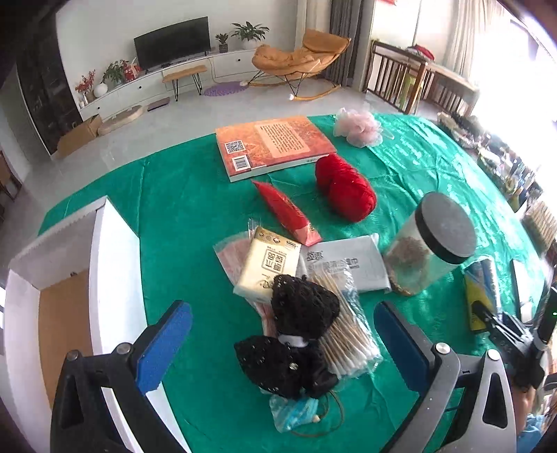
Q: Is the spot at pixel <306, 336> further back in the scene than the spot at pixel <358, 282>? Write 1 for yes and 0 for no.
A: 0
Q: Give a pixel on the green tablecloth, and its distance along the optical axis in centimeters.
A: <181, 195>, 33.2 cm
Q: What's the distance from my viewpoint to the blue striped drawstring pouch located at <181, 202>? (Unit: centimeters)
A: I don't see any blue striped drawstring pouch in this image.
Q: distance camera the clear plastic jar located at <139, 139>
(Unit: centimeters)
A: I don't see the clear plastic jar anywhere in the frame.
